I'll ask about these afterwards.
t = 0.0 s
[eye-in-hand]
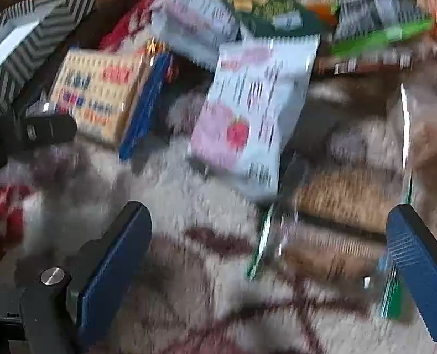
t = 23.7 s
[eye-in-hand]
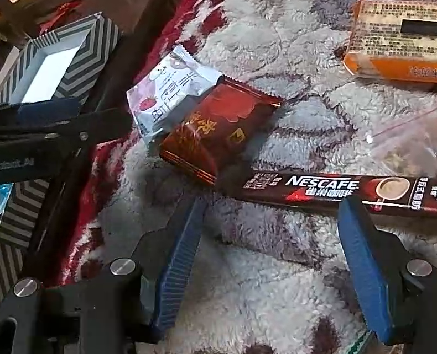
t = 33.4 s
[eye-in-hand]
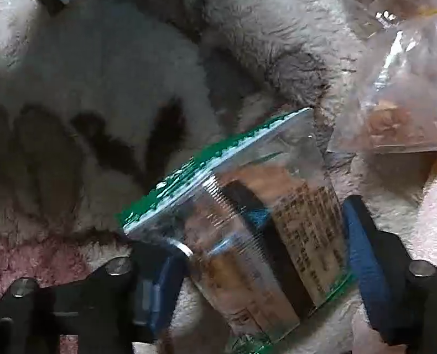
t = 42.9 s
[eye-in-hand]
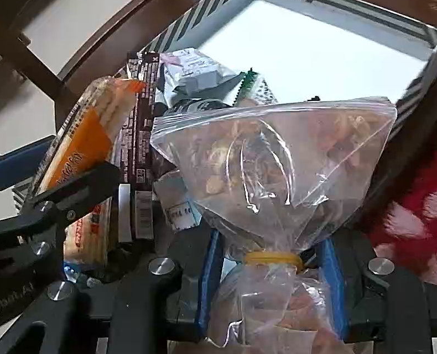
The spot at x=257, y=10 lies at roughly 32 centimeters from the camera.
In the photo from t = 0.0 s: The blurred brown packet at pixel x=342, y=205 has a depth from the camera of 14 centimeters.
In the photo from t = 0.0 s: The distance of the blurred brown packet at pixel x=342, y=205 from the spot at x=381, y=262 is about 3 centimeters.
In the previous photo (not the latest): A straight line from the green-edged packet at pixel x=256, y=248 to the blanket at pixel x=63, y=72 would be 12 centimeters long.
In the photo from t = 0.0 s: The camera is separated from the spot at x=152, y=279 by 16 centimeters.
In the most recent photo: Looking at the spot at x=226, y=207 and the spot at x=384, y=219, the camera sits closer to the spot at x=226, y=207.
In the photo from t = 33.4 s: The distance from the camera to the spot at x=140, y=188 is 13 centimeters.
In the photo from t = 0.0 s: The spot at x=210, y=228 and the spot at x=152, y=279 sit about 4 centimeters from each other.
